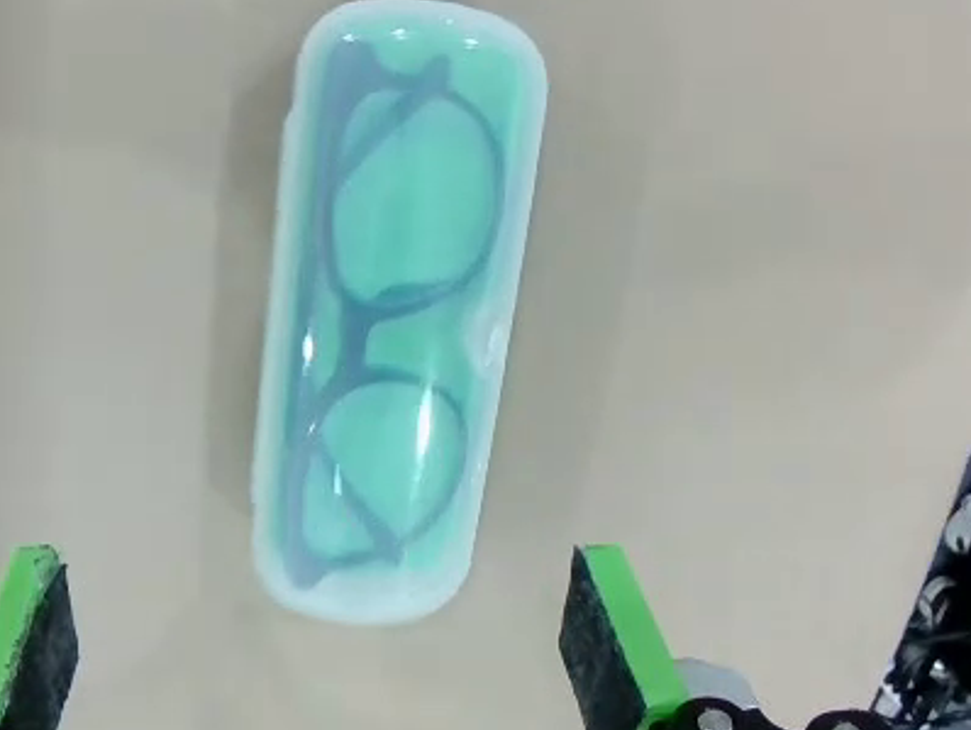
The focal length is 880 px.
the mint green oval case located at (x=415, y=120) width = 6 centimeters
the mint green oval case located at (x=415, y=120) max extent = 17 centimeters
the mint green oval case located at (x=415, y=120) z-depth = 21 centimeters
